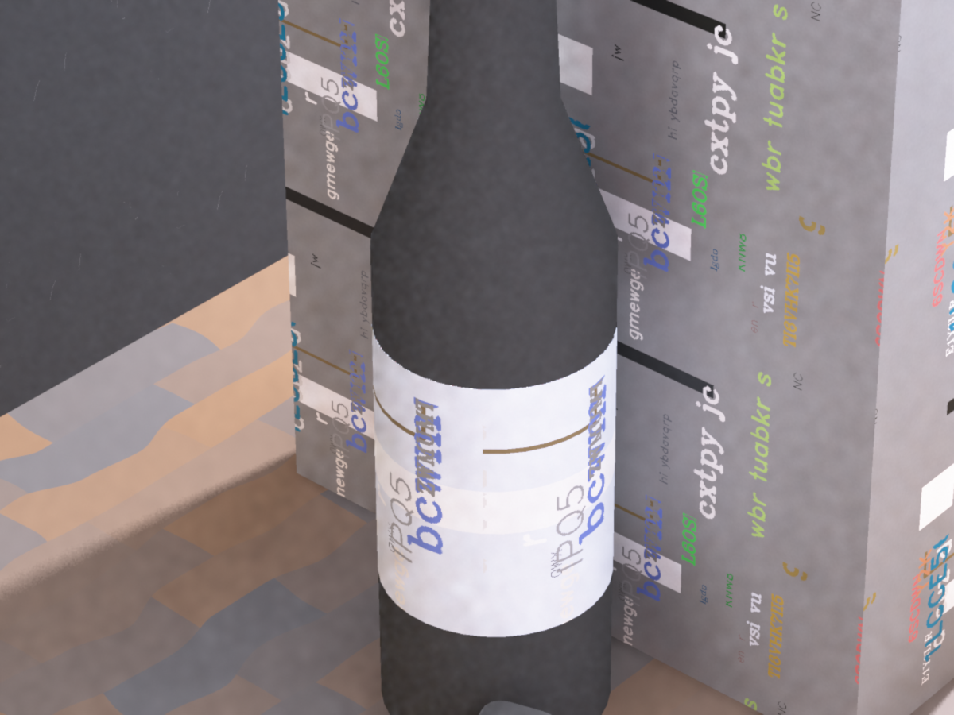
What depth would a depth sensor at the camera report for the spot at pixel 924,586?
Answer: approximately 100.4 cm
the spot at pixel 882,373 or the spot at pixel 171,200 nearer to camera
Answer: the spot at pixel 882,373
The spot at pixel 535,111 and the spot at pixel 924,586: distance?
Answer: approximately 17.2 cm
Give me the depth of the spot at pixel 665,484.
Answer: approximately 101.1 cm
Is the gap between the camera and the spot at pixel 535,111 smaller than 150 cm? Reply YES or NO.
Answer: YES
